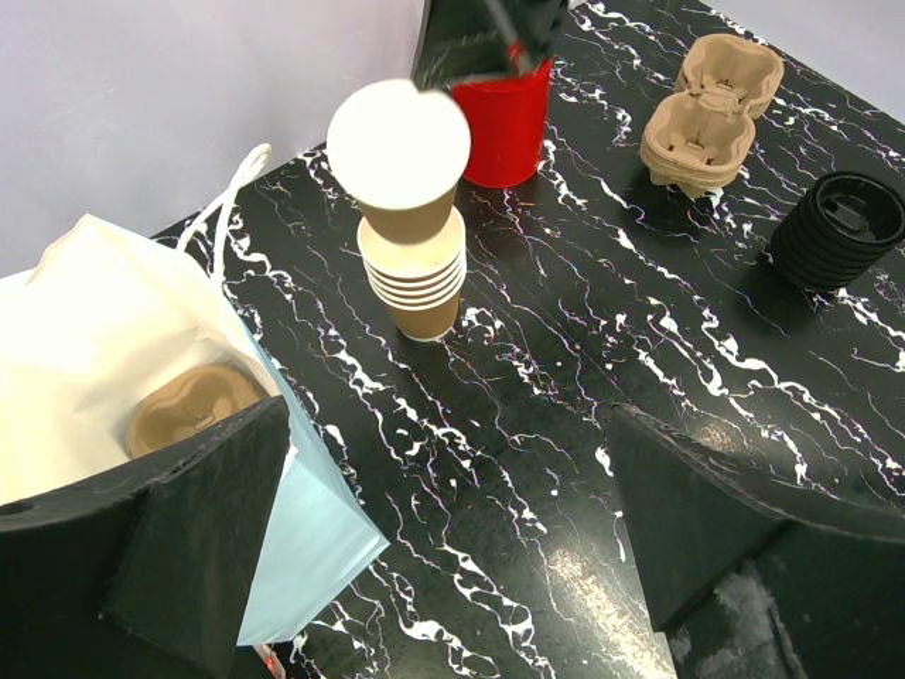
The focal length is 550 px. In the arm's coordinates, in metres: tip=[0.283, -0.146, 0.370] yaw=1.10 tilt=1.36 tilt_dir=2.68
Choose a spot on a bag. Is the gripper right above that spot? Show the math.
Bag: pixel (118, 311)
Going straight down, the gripper lands at: (473, 569)
Error right in the picture ≈ -0.230 m
Error up in the picture ≈ 0.137 m
Picture right, in the arm's axes = (cos(yaw), sin(yaw)) = (cos(1.10), sin(1.10)) = (0.454, 0.891)
Picture up, in the arm's axes = (-sin(yaw), cos(yaw)) = (-0.891, 0.454)
Move = error right × picture right + error up × picture up = -0.230 × (0.454, 0.891) + 0.137 × (-0.891, 0.454) = (-0.226, -0.143) m
New position = tip + move = (0.283, -0.146) + (-0.226, -0.143) = (0.057, -0.289) m
Distance to move = √((-0.226)² + (-0.143)²) = 0.267 m
Lined up (within 0.02 m)? 0.267 ≥ 0.02, so no
